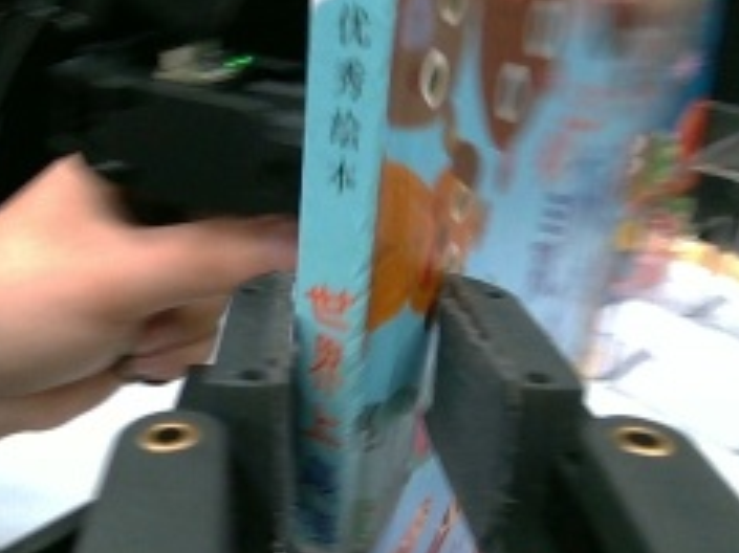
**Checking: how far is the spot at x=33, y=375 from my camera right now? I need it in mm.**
roughly 190 mm

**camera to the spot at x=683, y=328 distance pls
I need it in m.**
roughly 0.450 m

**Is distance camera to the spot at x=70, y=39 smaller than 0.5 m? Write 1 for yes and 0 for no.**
1

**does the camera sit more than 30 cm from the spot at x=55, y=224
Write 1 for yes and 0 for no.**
0

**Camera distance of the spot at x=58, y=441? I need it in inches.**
roughly 13.8 in

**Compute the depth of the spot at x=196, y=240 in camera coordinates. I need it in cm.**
roughly 18.4 cm

